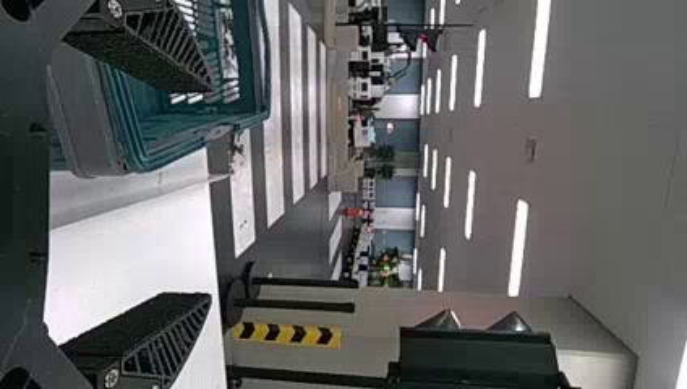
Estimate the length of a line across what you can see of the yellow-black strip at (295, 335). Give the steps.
Actual size ≈ 77.3 cm
Endpoints: (234, 330), (340, 339)
Apparent size = √((340 − 234)² + (339 − 330)²) = 106 px
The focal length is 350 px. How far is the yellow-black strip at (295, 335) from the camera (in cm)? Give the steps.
Depth = focal length × actual size ÷ apparent size = 350 × 77.3 ÷ 106 = 255.2 cm
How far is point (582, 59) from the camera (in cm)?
291.6
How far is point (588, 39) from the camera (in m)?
2.838
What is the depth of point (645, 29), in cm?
222.7
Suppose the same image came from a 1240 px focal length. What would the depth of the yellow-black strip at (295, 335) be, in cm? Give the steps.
Depth = focal length × actual size ÷ apparent size = 1240 × 77.3 ÷ 106 = 904.3 cm
